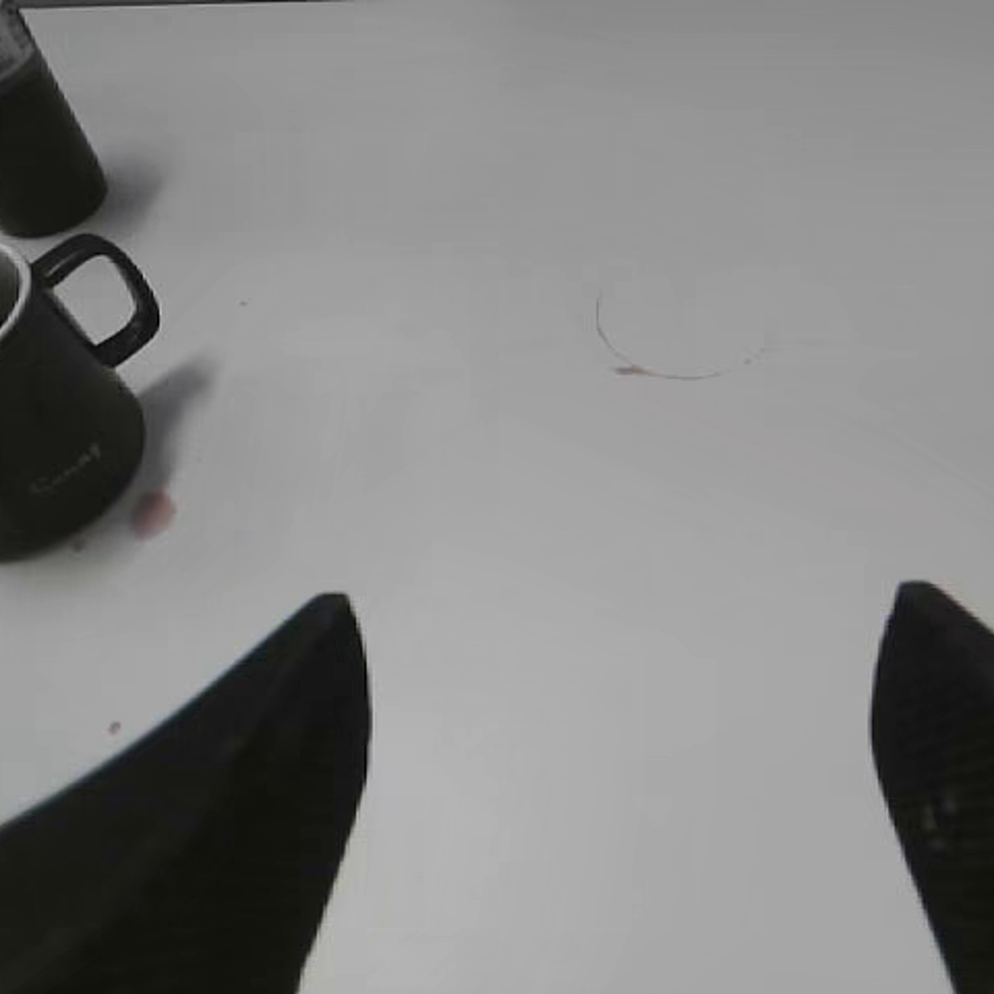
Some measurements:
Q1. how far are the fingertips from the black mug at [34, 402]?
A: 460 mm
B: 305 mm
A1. B

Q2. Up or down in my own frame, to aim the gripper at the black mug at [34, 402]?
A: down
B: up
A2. A

